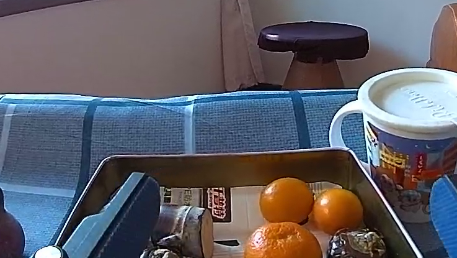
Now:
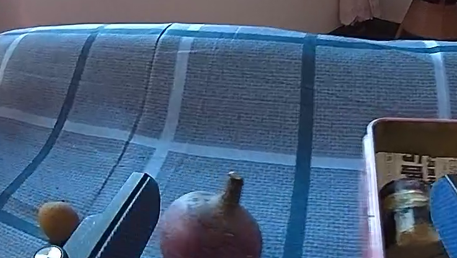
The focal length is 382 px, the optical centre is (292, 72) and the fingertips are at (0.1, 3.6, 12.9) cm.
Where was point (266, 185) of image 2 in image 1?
[49, 211]
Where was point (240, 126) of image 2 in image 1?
[41, 170]
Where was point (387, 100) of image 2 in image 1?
[144, 145]
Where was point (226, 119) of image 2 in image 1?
[32, 165]
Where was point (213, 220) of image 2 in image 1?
out of view
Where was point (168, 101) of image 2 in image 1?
out of view
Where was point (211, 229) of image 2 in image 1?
out of view
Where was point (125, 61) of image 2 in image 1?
out of view
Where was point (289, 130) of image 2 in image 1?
[72, 171]
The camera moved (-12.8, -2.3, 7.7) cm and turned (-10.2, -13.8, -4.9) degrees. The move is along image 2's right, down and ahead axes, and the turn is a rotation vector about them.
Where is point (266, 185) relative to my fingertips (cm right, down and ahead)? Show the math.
Match in image 1: (49, 211)
Lens distortion: too large to triangulate
Depth ≈ 24.4 cm
Right of the camera ≈ -1.8 cm
Down from the camera ≈ 7.4 cm
Offset = (right, down, depth) - fingertips = (-1.8, 7.4, 24.4) - (0.1, 3.6, 12.9) = (-1.9, 3.8, 11.5) cm
Would the fingertips close on that exact spot? no
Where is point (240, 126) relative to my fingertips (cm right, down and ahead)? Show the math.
Match in image 1: (41, 170)
Lens distortion: too large to triangulate
Depth ≈ 28.4 cm
Right of the camera = (x - centre x) · depth / focal length = (240 - 292) · 28.4 / 382 = -3.9 cm
Down from the camera = (y - centre y) · depth / focal length = (126 - 72) · 28.4 / 382 = 4.0 cm
Offset = (right, down, depth) - fingertips = (-3.9, 4.0, 28.4) - (0.1, 3.6, 12.9) = (-4.0, 0.4, 15.5) cm
Would the fingertips close on that exact spot? no
